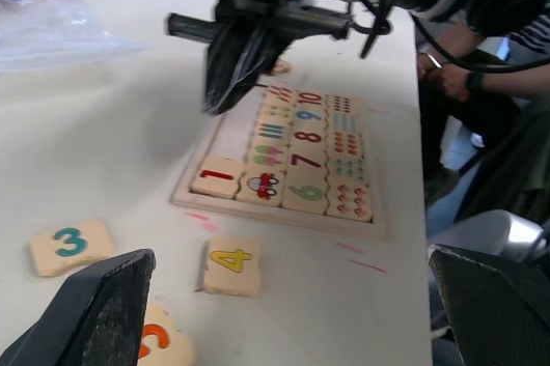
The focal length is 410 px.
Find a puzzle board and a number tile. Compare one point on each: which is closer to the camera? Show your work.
Puzzle board: pixel (287, 159), depth: about 29.0 cm
Number tile: pixel (63, 249), depth: about 20.4 cm
Compare the depths: 20.4 < 29.0
Closer: number tile
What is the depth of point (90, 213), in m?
0.231
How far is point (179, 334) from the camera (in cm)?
17.5
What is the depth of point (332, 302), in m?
0.203
